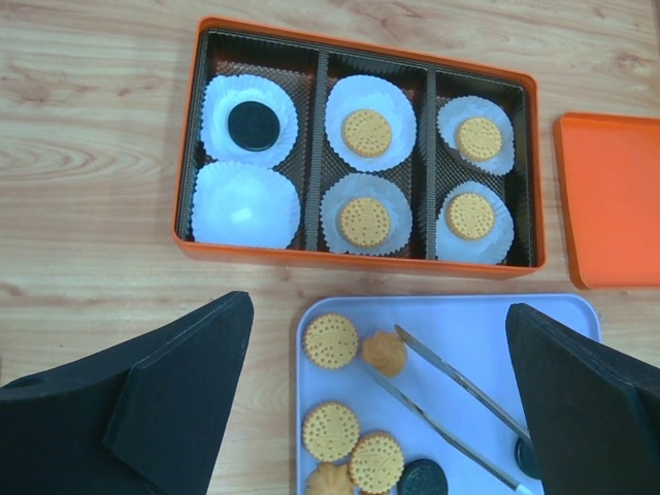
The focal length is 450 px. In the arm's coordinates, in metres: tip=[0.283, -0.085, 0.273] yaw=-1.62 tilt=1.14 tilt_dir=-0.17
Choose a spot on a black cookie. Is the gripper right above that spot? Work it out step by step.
Black cookie: at (254, 124)
Where the gripper would land: (310, 341)
Error right in the image ≈ -0.062 m
Error up in the image ≈ 0.191 m
Image right, in the arm's axes = (cos(yaw), sin(yaw)) = (cos(-1.62), sin(-1.62)) = (-0.049, -0.999)
Image up, in the arm's axes = (-sin(yaw), cos(yaw)) = (0.999, -0.049)
Move = error right × image right + error up × image up = -0.062 × (-0.049, -0.999) + 0.191 × (0.999, -0.049) = (0.194, 0.053) m
Target = tip + move = (0.283, -0.085) + (0.194, 0.053) = (0.477, -0.032) m
Distance to move = √(0.194² + 0.053²) = 0.201 m
Lined up (within 0.02 m)? 0.201 ≥ 0.02, so no
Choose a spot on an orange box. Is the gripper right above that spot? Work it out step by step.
Orange box: at (302, 59)
Where the gripper would land: (310, 341)
Error right in the image ≈ -0.023 m
Error up in the image ≈ 0.253 m
Image right, in the arm's axes = (cos(yaw), sin(yaw)) = (cos(-1.62), sin(-1.62)) = (-0.049, -0.999)
Image up, in the arm's axes = (-sin(yaw), cos(yaw)) = (0.999, -0.049)
Move = error right × image right + error up × image up = -0.023 × (-0.049, -0.999) + 0.253 × (0.999, -0.049) = (0.254, 0.011) m
Target = tip + move = (0.283, -0.085) + (0.254, 0.011) = (0.537, -0.074) m
Distance to move = √(0.254² + 0.011²) = 0.254 m
Lined up (within 0.02 m)? 0.254 ≥ 0.02, so no
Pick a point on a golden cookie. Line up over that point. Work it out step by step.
Golden cookie: at (479, 134)
Where the gripper would land: (310, 341)
Error right in the image ≈ 0.160 m
Error up in the image ≈ 0.213 m
Image right, in the arm's axes = (cos(yaw), sin(yaw)) = (cos(-1.62), sin(-1.62)) = (-0.049, -0.999)
Image up, in the arm's axes = (-sin(yaw), cos(yaw)) = (0.999, -0.049)
Move = error right × image right + error up × image up = 0.160 × (-0.049, -0.999) + 0.213 × (0.999, -0.049) = (0.205, -0.170) m
Target = tip + move = (0.283, -0.085) + (0.205, -0.170) = (0.488, -0.255) m
Distance to move = √(0.205² + (-0.170)²) = 0.266 m
Lined up before the move (within 0.02 m)? 0.266 ≥ 0.02, so no
